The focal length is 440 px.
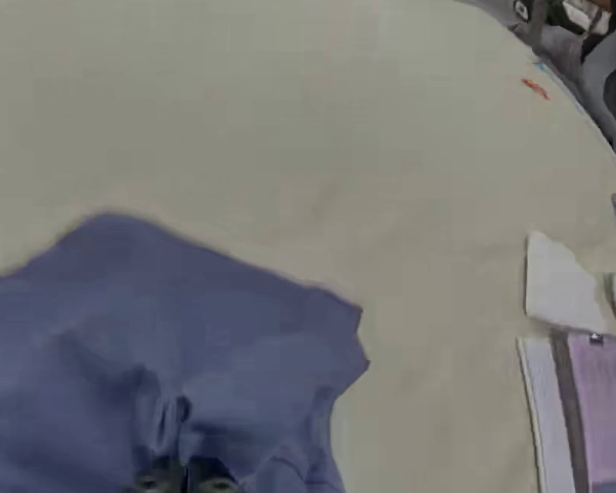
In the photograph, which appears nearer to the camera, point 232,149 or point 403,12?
point 232,149

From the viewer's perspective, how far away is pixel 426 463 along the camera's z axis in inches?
8.11

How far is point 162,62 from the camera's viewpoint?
38.8 centimetres

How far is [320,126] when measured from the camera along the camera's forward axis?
36.8 centimetres

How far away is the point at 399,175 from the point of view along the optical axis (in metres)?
0.351

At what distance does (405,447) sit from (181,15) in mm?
511

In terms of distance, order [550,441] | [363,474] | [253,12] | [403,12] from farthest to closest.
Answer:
[403,12]
[253,12]
[550,441]
[363,474]

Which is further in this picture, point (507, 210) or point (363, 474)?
point (507, 210)

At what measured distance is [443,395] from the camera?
0.235m

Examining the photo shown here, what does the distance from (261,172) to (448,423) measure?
0.203m

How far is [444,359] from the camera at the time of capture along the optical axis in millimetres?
250

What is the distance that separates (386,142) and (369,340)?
0.199m

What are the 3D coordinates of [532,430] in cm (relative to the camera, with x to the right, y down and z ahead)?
(14.3, 10.5, 23.6)

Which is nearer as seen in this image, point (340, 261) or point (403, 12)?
point (340, 261)

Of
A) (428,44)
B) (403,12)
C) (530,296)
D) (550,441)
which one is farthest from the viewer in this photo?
(403,12)

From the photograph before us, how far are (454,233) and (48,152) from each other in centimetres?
30.5

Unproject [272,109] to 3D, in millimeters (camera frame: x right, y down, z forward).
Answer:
(-26, -118, 369)

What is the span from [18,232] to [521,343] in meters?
0.330

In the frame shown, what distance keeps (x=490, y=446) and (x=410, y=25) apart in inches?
24.19

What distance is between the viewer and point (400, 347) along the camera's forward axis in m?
0.247

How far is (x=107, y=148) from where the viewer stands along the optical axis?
288 mm

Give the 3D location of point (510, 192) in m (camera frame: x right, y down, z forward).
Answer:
(0.191, -0.050, 0.388)

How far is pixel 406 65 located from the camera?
51.3 cm
